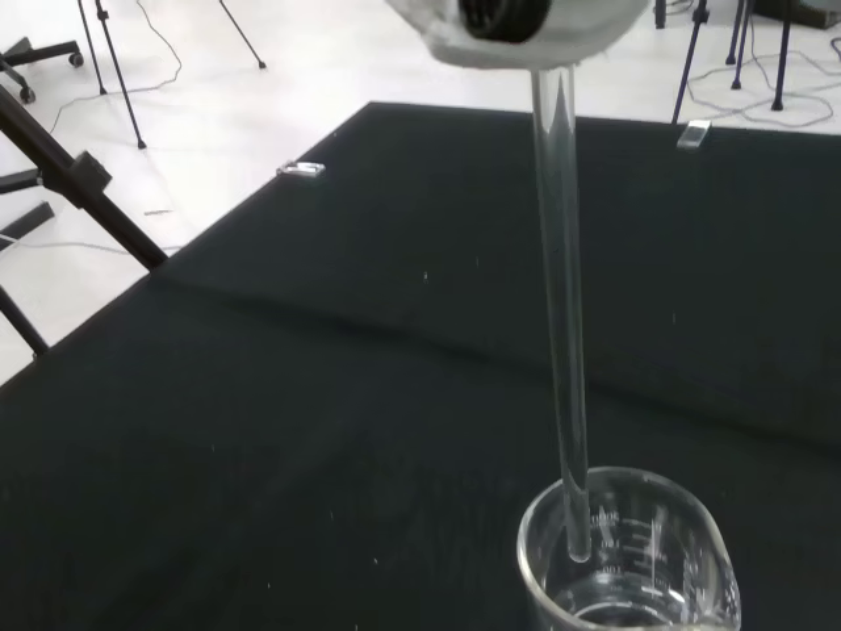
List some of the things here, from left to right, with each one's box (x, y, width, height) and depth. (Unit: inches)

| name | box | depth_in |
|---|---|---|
| black tripod | [0, 88, 167, 267] | 25.1 |
| black office chair base | [0, 37, 84, 68] | 138.3 |
| clear glass beaker | [516, 468, 225, 163] | 12.1 |

